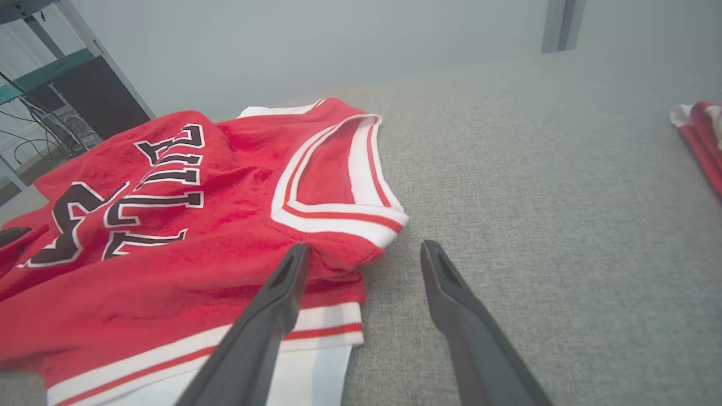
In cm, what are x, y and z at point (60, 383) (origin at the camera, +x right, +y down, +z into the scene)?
(-14.5, 7.6, 12.6)

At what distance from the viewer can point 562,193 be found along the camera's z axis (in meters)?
0.137

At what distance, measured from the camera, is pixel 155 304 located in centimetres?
13.9

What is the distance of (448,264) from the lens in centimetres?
9.2

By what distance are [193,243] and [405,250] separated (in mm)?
114

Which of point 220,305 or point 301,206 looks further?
point 301,206

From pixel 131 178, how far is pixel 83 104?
1286 mm

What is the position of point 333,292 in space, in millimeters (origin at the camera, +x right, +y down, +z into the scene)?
(-12, 31, 128)

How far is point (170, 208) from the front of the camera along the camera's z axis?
0.185 m

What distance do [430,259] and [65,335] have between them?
188mm

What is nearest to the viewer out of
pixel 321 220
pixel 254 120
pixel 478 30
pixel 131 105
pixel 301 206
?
pixel 321 220

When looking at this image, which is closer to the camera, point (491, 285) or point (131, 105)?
point (491, 285)

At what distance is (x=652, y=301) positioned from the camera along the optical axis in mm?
97

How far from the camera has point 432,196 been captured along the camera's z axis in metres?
0.157

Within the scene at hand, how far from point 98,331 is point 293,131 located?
179 mm

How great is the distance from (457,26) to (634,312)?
0.567 meters

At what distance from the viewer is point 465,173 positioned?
0.163 metres

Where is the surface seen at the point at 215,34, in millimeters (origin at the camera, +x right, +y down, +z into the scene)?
(-301, -401, 565)

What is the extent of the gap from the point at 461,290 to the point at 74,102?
1510 millimetres

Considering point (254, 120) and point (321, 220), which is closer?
point (321, 220)

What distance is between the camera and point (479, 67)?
0.900 ft

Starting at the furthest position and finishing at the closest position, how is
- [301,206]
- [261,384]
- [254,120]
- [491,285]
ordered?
[254,120] > [301,206] > [491,285] > [261,384]

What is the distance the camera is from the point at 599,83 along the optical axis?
203 millimetres
